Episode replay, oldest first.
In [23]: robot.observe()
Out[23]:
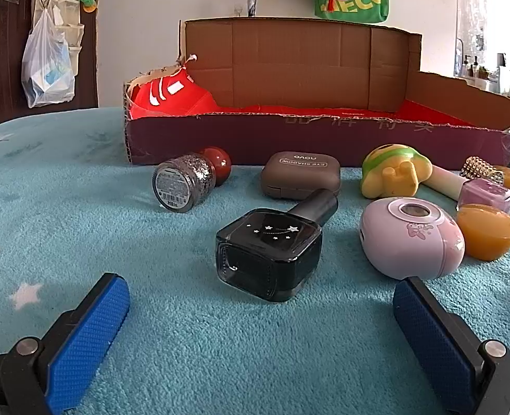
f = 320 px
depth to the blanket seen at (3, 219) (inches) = 6.0
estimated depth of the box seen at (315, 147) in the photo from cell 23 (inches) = 9.0
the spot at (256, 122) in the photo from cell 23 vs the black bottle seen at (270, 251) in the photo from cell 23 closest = black bottle seen at (270, 251) in the photo from cell 23
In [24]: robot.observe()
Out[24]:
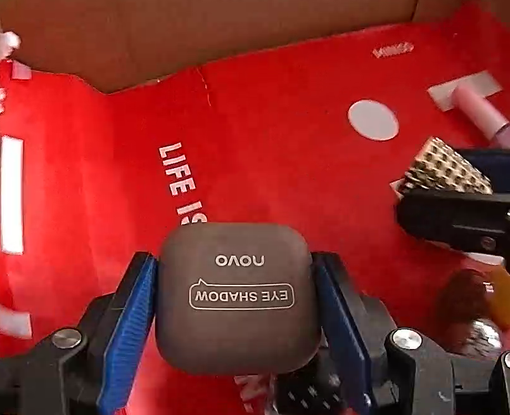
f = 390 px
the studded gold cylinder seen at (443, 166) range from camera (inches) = 5.4
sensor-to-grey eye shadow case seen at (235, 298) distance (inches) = 4.2
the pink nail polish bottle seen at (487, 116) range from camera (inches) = 8.2
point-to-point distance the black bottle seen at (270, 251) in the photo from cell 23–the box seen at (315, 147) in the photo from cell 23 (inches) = 5.4
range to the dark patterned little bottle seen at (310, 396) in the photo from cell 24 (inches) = 5.2
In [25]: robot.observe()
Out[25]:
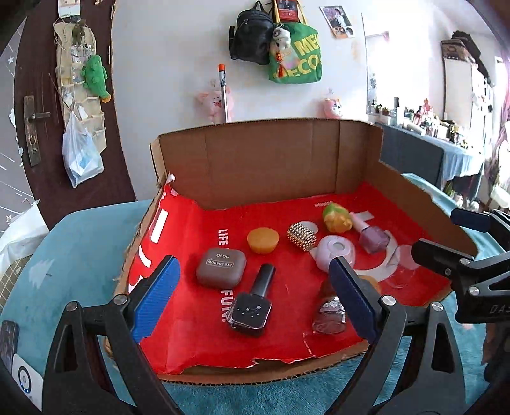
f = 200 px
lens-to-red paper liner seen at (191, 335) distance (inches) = 5.5
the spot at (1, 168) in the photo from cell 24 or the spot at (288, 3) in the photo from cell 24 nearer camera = spot at (1, 168) in the photo from cell 24
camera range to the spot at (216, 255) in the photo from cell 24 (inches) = 4.4
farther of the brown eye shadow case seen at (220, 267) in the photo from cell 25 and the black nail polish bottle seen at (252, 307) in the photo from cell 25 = brown eye shadow case
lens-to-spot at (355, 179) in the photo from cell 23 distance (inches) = 8.7
